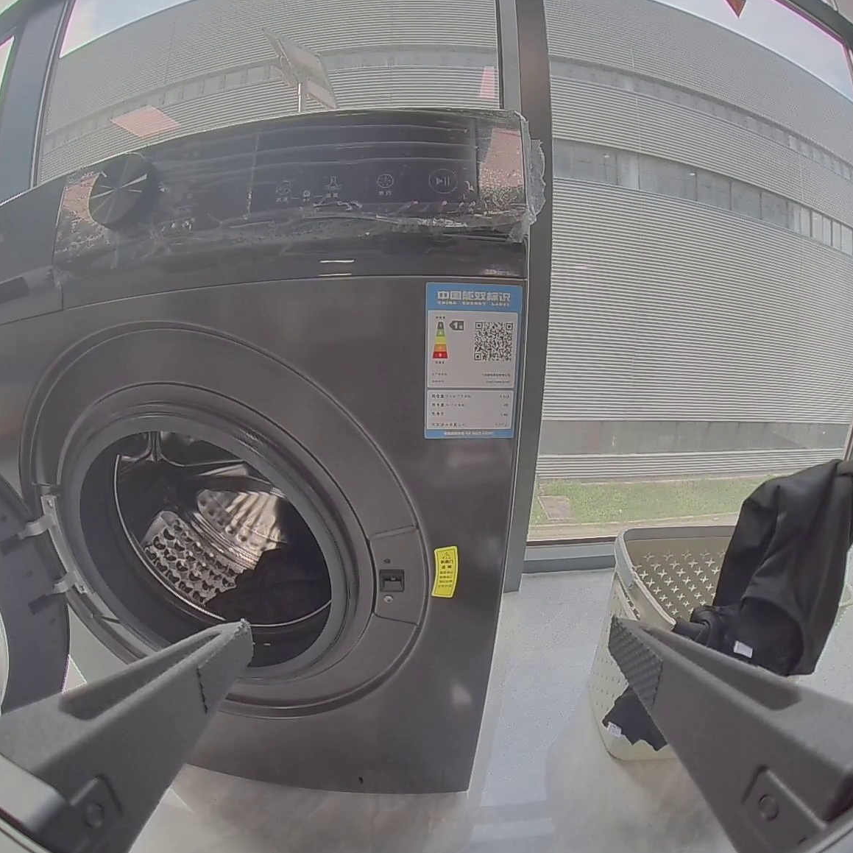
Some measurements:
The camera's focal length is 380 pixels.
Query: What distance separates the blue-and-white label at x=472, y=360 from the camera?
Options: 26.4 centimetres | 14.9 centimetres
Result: 26.4 centimetres
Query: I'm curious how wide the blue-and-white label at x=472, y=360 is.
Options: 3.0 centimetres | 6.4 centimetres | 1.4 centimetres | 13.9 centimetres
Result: 6.4 centimetres
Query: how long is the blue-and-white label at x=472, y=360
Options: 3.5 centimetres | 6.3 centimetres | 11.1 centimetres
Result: 11.1 centimetres
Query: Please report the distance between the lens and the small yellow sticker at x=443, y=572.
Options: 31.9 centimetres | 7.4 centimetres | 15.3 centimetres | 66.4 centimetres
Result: 31.9 centimetres
